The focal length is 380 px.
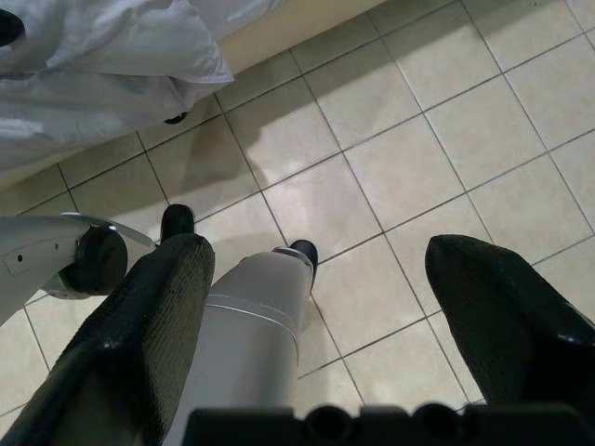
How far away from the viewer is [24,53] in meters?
0.350

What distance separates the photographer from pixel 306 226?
0.717 metres

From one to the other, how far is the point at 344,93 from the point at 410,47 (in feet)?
0.515

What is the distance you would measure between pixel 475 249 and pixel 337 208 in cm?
63.4

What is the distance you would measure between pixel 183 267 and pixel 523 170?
783 mm

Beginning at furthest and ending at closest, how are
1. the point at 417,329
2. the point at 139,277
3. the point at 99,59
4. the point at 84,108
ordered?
the point at 417,329 > the point at 84,108 > the point at 99,59 > the point at 139,277

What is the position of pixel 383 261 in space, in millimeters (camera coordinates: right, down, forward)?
(161, 79, 705)

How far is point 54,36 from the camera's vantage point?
34.2 centimetres

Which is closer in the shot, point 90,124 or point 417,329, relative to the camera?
point 90,124

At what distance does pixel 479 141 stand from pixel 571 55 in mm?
243

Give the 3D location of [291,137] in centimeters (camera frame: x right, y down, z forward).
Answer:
(-1.1, -15.8, 72.5)

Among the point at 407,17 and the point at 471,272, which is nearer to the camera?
the point at 471,272

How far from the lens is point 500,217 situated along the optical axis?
704 mm

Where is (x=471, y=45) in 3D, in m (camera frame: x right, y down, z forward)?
(0.337, -0.335, 0.724)

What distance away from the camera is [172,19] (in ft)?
1.258

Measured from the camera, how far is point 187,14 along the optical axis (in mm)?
392

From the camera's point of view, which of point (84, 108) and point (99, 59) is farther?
point (84, 108)

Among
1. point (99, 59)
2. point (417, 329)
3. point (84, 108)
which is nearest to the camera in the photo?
point (99, 59)

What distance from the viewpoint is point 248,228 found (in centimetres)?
72.0

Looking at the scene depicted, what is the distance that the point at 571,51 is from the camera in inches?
28.25

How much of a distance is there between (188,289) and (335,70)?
2.373 feet

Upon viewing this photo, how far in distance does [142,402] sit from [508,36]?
0.881 m

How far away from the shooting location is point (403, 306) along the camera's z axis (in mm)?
697
